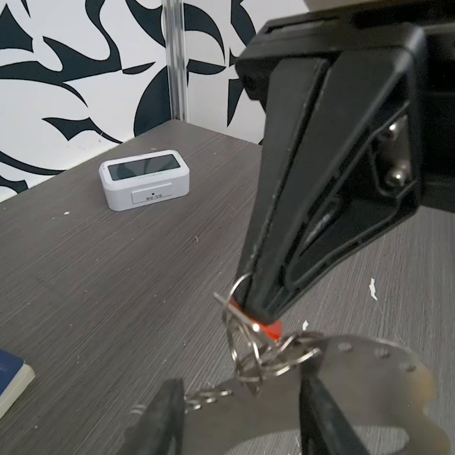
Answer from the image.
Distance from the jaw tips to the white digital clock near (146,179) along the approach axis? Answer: Roughly 403 millimeters
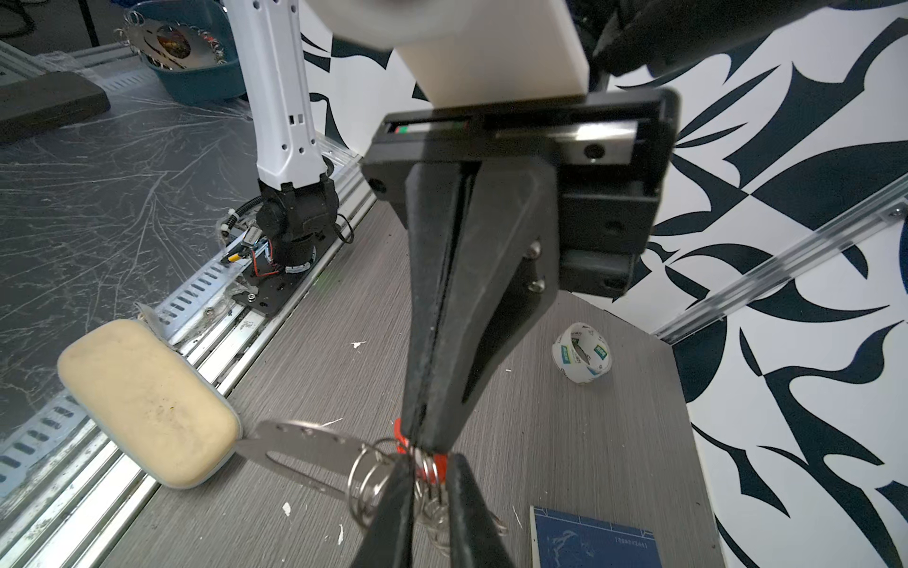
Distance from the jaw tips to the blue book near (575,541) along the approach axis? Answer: Roughly 156 millimeters
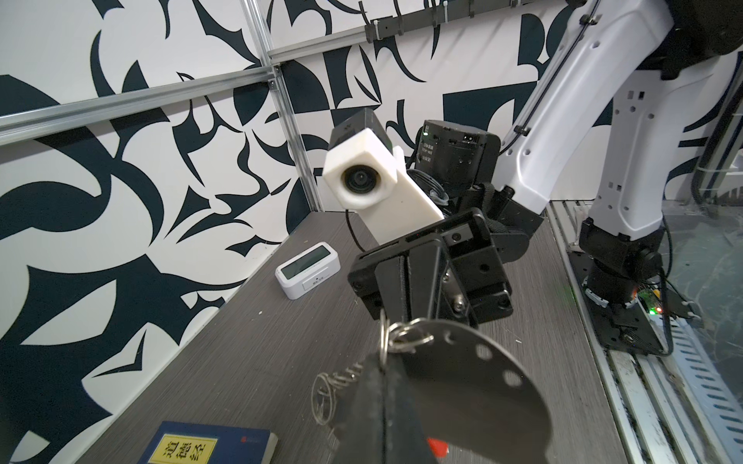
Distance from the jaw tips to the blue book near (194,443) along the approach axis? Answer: Roughly 133 millimeters
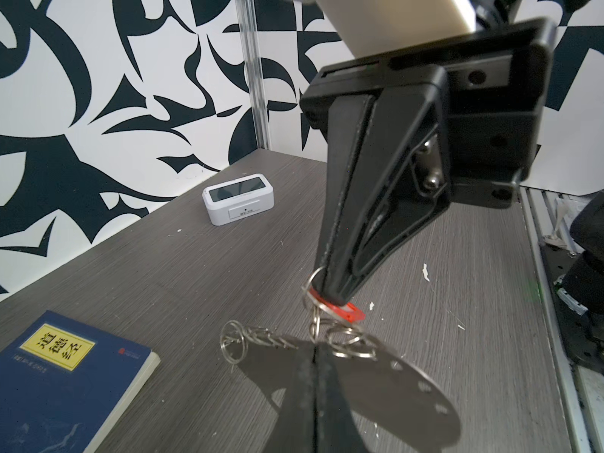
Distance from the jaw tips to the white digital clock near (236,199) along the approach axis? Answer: Roughly 404 millimeters
